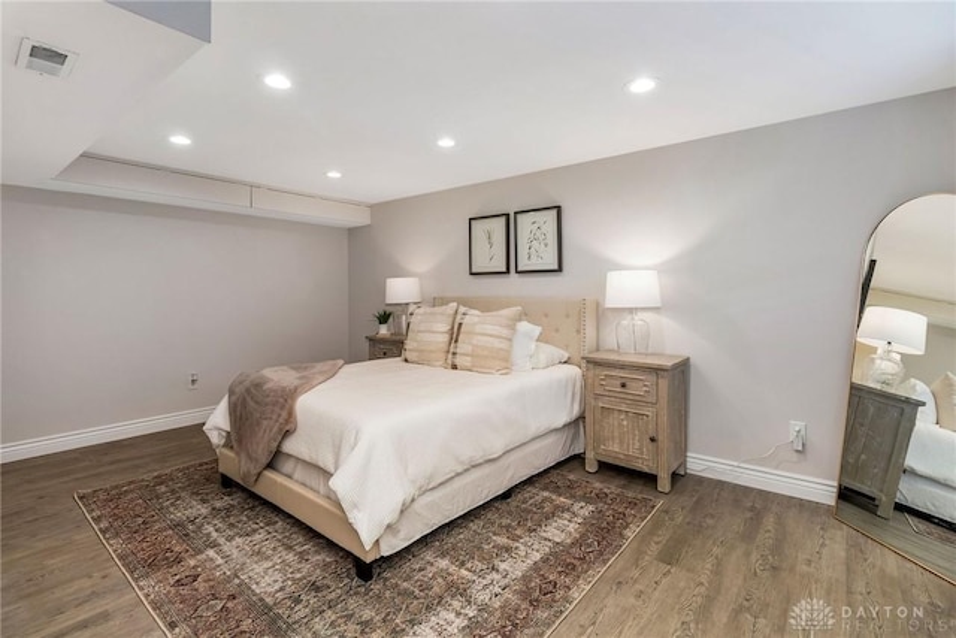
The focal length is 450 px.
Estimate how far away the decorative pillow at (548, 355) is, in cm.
341.4
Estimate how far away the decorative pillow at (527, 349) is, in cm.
334.4
